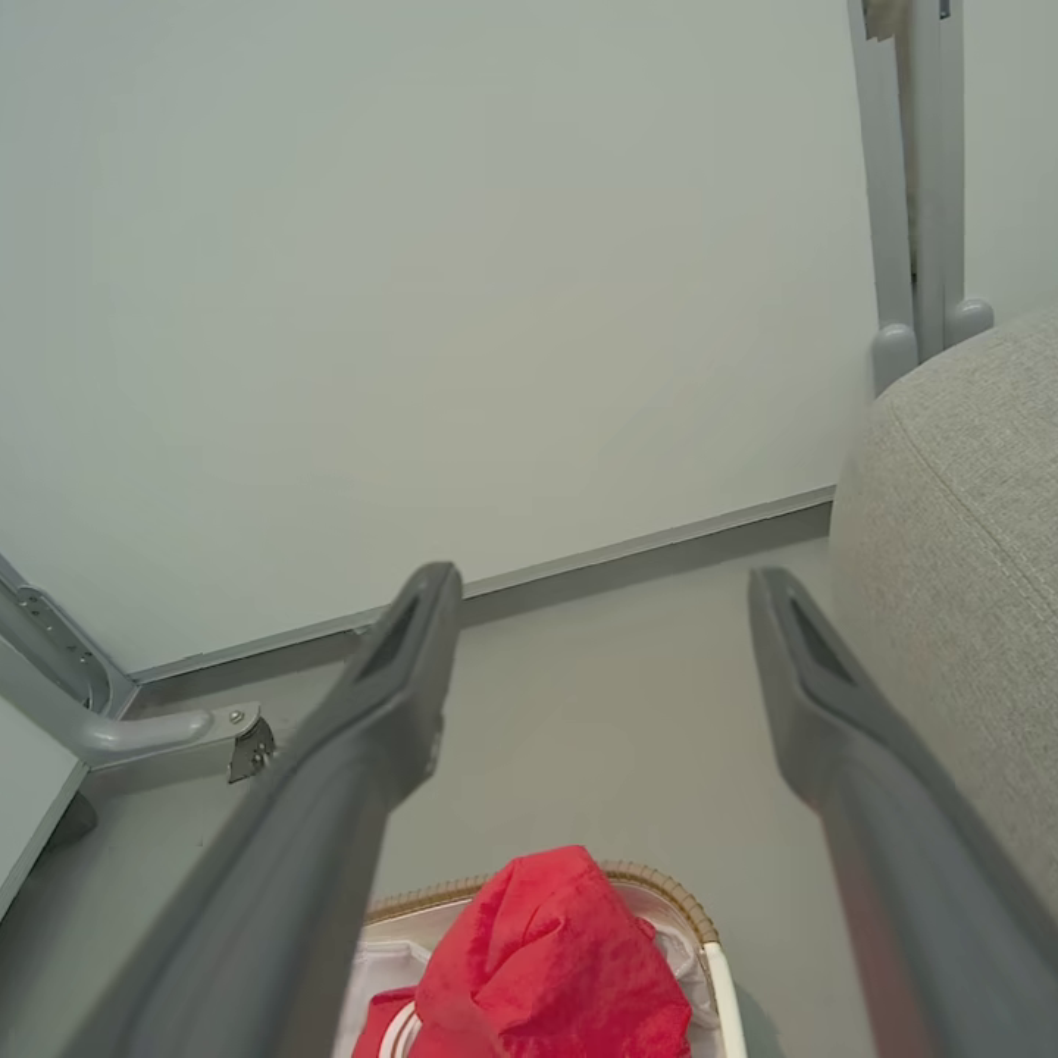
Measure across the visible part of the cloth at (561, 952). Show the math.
True span ≈ 12.6 cm
Opposite edges: (434, 952), (661, 952)
Span in pixels = 661 - 434 = 227 px
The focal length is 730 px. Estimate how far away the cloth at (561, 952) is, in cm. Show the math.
Distance = focal length × true span / span in pixels = 730 × 12.6 / 227 = 40.5 cm
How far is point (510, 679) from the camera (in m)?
0.846
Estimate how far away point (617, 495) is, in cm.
75.8
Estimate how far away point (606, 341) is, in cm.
66.6
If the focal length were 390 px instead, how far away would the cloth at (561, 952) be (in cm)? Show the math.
Distance = focal length × true span / span in pixels = 390 × 12.6 / 227 = 21.6 cm
